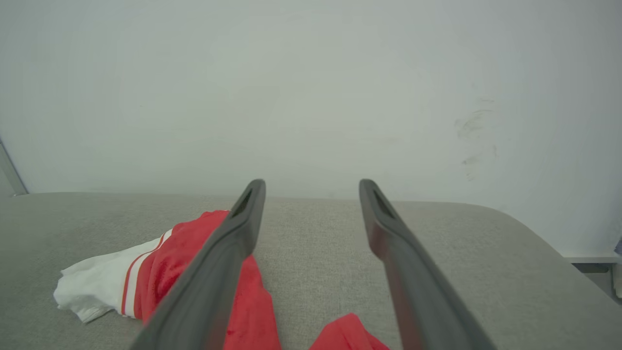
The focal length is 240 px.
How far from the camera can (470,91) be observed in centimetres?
53.4

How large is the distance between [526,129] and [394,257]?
0.706 m

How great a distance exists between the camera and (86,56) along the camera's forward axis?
0.557m

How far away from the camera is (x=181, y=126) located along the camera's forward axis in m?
0.612

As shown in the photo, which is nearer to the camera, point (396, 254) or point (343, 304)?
point (396, 254)

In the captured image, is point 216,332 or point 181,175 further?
point 181,175

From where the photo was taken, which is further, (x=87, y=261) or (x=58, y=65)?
(x=58, y=65)

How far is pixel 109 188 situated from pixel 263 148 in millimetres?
513

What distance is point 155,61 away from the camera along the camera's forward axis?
552 mm

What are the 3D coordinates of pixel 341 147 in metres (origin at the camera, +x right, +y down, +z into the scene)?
(0.080, -0.066, 0.606)

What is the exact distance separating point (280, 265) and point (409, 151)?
1.484ft

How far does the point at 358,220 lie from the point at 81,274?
0.349m

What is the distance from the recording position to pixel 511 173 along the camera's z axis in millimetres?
601

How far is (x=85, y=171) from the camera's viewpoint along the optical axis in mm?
699

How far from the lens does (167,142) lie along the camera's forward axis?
2.077ft

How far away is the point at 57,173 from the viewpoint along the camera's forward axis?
0.714 m

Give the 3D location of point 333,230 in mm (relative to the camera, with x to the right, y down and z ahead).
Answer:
(35, 87, 361)
